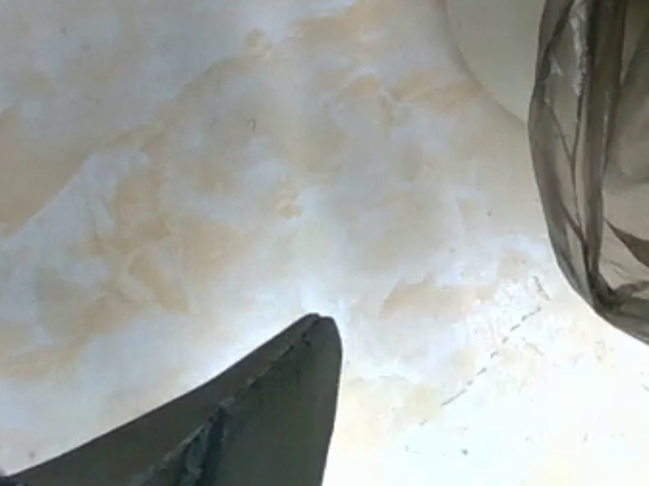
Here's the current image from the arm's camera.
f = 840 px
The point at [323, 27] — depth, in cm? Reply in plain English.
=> I'd say 26.9 cm.
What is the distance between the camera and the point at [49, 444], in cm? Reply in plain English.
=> 26.7 cm or so.
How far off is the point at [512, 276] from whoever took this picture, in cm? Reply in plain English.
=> Maybe 29.0 cm.
